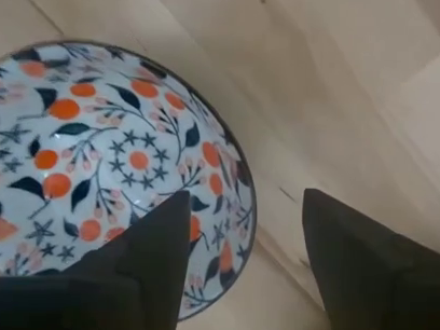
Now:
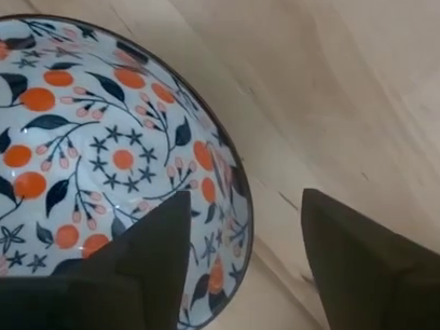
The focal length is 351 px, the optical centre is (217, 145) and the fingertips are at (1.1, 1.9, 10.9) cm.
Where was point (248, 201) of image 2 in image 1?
[251, 189]
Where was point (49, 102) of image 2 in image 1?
[73, 112]
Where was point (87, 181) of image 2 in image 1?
[107, 180]
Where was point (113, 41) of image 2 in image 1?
[137, 60]
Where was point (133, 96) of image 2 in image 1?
[147, 104]
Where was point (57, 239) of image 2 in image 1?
[82, 233]
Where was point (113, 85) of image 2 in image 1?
[130, 95]
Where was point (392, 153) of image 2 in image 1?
[377, 149]
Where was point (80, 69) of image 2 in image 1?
[101, 82]
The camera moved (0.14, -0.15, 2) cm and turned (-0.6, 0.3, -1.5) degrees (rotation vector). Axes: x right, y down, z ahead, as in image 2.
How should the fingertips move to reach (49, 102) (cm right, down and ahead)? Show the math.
Match in image 1: (73, 112)
Lens distortion: small
With the camera's turn undone = (73, 112) rotated by (0.6, -0.3, 1.5) degrees = (72, 104)
Shift in x = 72 - 49 = 23 px
Pixels from centre = 72 - 217 = -145 px
Depth = (focal length * move right - pixels from centre * move ahead) / shift = (351 * 0.14 - (-145) * 2) / 23 = (49.14 - (-290)) / 23 = 339.14 / 23 = 14.7 cm
Right of the camera = (x - centre x) * depth / focal length = (49 - 217) * 14.7 / 351 = -7.0 cm
Down from the camera = (y - centre y) * depth / focal length = (102 - 145) * 14.7 / 351 = -1.8 cm
From the fingertips = (right, down, depth) - fingertips = (-7.0, -1.8, 14.7) - (1.1, 1.9, 10.9) = (-8.1, -3.7, 3.8) cm
Would closing now pinch that exact spot? no
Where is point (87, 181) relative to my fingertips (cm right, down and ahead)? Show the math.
Match in image 1: (107, 180)
Lens distortion: small
With the camera's turn undone = (107, 180) rotated by (0.6, -0.3, 1.5) degrees = (104, 173)
Shift in x = 104 - 87 = 17 px
Pixels from centre = 104 - 217 = -113 px
Depth = (focal length * move right - pixels from centre * move ahead) / shift = (351 * 0.14 - (-113) * 2) / 17 = (49.14 - (-226)) / 17 = 275.14 / 17 = 16.2 cm
Right of the camera = (x - centre x) * depth / focal length = (87 - 217) * 16.2 / 351 = -6.0 cm
Down from the camera = (y - centre y) * depth / focal length = (181 - 145) * 16.2 / 351 = 1.7 cm
From the fingertips = (right, down, depth) - fingertips = (-6.0, 1.7, 16.2) - (1.1, 1.9, 10.9) = (-7.1, -0.2, 5.3) cm
Would closing now pinch that exact spot? no
